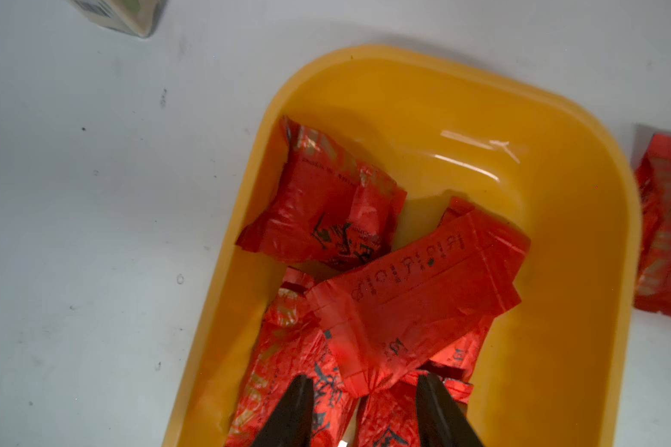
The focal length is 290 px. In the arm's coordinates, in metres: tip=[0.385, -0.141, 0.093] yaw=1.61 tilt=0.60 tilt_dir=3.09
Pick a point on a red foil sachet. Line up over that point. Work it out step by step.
Red foil sachet: pixel (332, 212)
Where the gripper would land: (362, 349)
Error right in the image ≈ -0.014 m
Error up in the image ≈ 0.060 m
Image right, in the arm's axes = (cos(yaw), sin(yaw)) = (cos(1.61), sin(1.61)) = (-0.039, 0.999)
Image up, in the arm's axes = (-sin(yaw), cos(yaw)) = (-0.999, -0.039)
Move = error right × image right + error up × image up = -0.014 × (-0.039, 0.999) + 0.060 × (-0.999, -0.039) = (-0.059, -0.016) m
Target = tip + move = (0.385, -0.141) + (-0.059, -0.016) = (0.326, -0.157) m
Length of the move = √((-0.059)² + (-0.016)²) = 0.061 m
Lined up already (within 0.02 m)? 0.061 ≥ 0.02, so no
